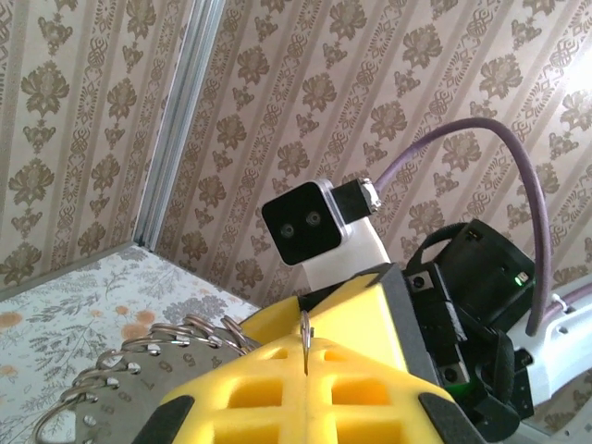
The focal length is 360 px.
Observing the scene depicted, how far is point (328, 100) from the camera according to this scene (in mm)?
677

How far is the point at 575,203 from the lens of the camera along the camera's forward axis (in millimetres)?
616

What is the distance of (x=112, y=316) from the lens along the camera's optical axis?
0.555 m

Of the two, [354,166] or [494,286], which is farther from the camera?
[354,166]

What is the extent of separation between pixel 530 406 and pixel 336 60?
0.595 metres

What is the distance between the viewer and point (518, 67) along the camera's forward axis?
59.2cm

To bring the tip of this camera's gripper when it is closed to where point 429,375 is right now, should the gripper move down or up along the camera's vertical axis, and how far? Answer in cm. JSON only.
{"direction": "down", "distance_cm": 2.5}

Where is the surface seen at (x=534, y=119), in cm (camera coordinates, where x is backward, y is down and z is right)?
(-60.3, -17.4, 39.8)

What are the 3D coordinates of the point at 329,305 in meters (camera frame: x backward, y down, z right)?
(-0.127, 0.029, 0.011)

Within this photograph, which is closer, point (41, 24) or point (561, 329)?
point (561, 329)

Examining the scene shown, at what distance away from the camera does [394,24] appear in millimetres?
622

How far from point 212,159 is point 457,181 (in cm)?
48.8

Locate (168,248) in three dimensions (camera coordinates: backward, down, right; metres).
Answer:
(-0.841, 0.060, -0.305)

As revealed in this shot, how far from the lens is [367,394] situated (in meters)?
0.072

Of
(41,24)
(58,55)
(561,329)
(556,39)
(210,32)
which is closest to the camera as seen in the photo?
(561,329)

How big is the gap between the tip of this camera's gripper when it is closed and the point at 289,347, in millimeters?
12

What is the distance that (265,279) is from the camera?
795 mm

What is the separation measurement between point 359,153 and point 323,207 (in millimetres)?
509

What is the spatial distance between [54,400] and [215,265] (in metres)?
0.436

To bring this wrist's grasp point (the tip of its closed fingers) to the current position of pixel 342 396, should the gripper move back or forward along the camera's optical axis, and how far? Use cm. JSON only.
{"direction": "back", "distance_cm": 2.2}

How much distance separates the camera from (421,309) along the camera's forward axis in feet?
0.587

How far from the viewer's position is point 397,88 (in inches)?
25.37

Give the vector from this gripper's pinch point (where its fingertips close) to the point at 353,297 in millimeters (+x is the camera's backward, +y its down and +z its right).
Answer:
(-32, -8, 17)

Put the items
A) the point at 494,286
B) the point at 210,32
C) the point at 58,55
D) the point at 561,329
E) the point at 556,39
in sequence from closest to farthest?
1. the point at 494,286
2. the point at 561,329
3. the point at 58,55
4. the point at 556,39
5. the point at 210,32

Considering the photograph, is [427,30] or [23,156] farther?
[427,30]

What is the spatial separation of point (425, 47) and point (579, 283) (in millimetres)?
478

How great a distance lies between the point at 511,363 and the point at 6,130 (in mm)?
589
